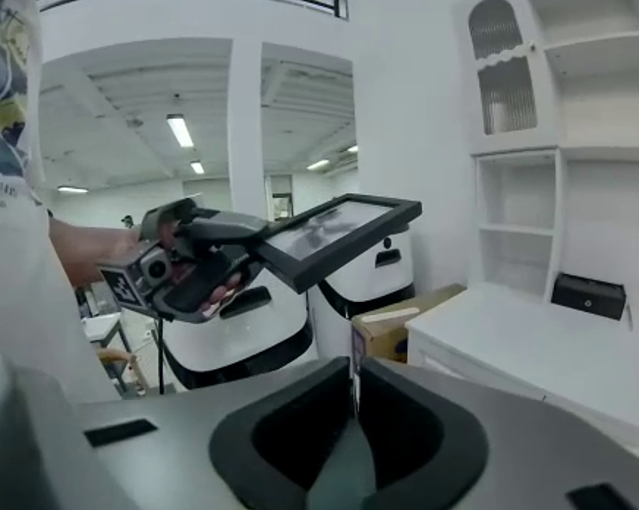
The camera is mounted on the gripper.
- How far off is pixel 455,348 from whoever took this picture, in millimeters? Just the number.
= 443
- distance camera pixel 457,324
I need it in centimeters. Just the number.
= 52.4
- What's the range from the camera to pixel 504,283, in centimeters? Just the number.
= 69.3
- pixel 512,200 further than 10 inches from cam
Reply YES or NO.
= YES
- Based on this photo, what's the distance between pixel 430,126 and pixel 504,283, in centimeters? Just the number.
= 89.5
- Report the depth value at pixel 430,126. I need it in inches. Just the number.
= 39.7
